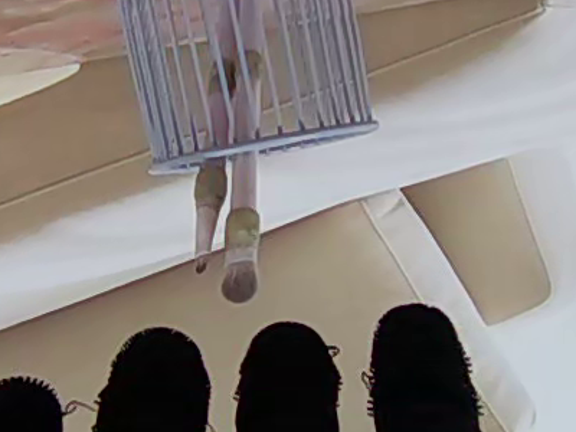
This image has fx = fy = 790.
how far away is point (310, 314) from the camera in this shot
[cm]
58.0 centimetres.
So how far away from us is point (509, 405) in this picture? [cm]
60.2 centimetres.
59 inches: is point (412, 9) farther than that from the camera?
No.
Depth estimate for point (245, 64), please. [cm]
25.7 centimetres.
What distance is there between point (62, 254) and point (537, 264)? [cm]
36.4 centimetres.
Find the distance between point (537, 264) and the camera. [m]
0.626 metres.
